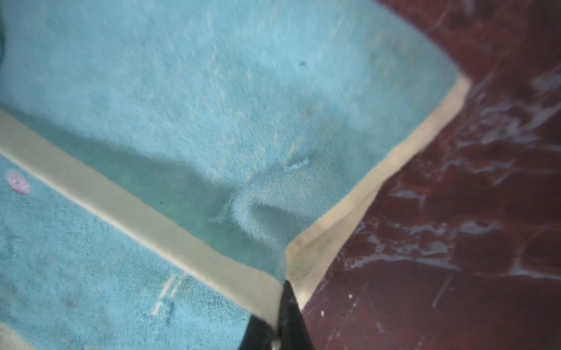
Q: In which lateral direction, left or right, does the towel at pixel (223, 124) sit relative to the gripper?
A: left
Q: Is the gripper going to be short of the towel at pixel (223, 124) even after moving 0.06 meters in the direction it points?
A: no
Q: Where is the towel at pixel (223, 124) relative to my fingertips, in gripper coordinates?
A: 0.023 meters left, 0.066 meters up, 0.034 meters forward
